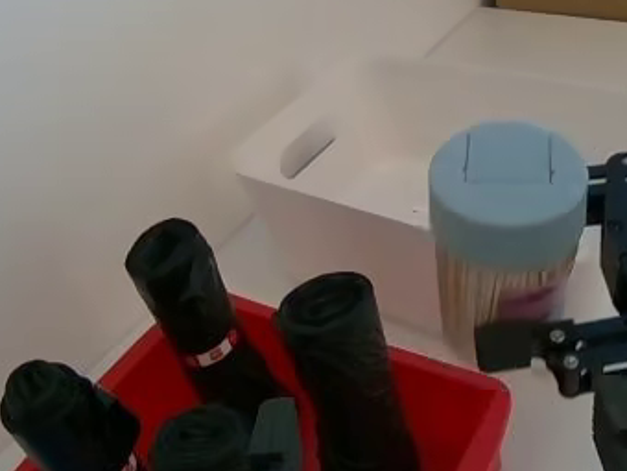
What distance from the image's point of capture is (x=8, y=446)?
0.56 m

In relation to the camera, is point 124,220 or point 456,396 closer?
point 456,396

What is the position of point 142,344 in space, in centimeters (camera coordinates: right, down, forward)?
(-11.0, 7.0, 50.4)

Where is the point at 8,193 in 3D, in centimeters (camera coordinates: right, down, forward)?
(-19.8, -2.9, 50.6)

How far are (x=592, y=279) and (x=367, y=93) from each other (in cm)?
31.2

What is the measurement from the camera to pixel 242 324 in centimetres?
50.7

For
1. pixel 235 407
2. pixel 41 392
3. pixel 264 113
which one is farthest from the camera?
pixel 264 113

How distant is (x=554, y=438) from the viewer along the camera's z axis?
1.485 ft

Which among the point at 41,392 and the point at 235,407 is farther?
the point at 235,407

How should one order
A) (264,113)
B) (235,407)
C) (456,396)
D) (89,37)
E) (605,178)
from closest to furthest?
(605,178)
(456,396)
(235,407)
(89,37)
(264,113)

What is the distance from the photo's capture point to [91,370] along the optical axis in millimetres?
599

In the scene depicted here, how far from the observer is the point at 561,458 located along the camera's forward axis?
0.44 m

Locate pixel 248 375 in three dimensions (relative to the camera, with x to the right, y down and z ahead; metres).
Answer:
(-0.039, 0.087, 0.473)

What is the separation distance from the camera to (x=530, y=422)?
1.527ft

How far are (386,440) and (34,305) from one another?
0.930ft

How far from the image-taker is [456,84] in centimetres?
60.9

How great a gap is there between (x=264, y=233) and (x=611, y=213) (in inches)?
18.10

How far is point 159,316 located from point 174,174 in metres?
0.22

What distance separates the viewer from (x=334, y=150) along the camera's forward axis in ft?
2.16

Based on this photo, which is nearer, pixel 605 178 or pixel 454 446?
pixel 605 178

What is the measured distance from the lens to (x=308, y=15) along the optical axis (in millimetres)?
696

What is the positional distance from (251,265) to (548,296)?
1.426ft
